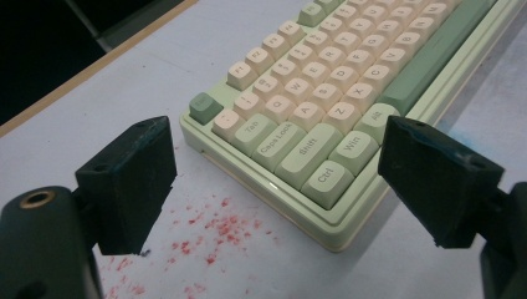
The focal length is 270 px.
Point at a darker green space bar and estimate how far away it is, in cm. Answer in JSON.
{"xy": [402, 95], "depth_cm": 15.3}
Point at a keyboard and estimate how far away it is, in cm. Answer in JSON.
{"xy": [367, 60], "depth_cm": 17.7}
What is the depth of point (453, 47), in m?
0.17
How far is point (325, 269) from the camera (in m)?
0.13
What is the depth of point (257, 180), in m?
0.15
